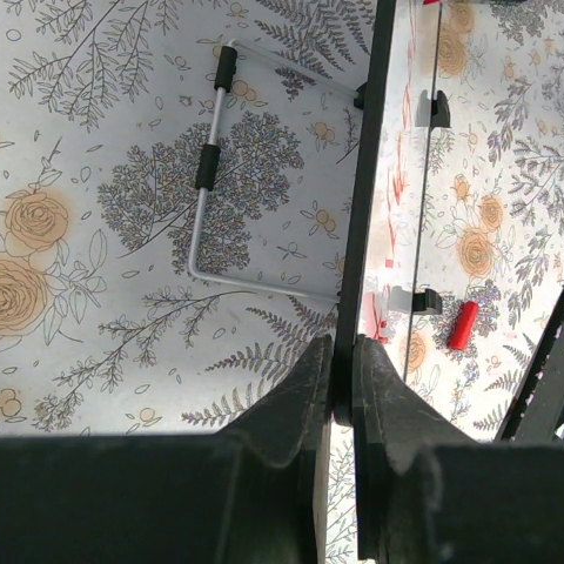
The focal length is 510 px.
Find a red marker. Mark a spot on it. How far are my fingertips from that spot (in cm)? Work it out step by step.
Where the fingertips would meet: at (348, 351), depth ≈ 14.9 cm
Red marker: at (469, 310), depth ≈ 40.1 cm
Ahead = object depth - fingertip depth = 40.1 - 14.9 = 25.2 cm
Right of the fingertips ≈ 9.2 cm
Down from the fingertips ≈ 0.0 cm
Total distance = √(ahead² + right² + down²) = √(25.2² + 9.2² + 0.0²) = 26.8 cm
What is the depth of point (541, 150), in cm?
48.0
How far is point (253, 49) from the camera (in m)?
0.321
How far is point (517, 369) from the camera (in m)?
0.439
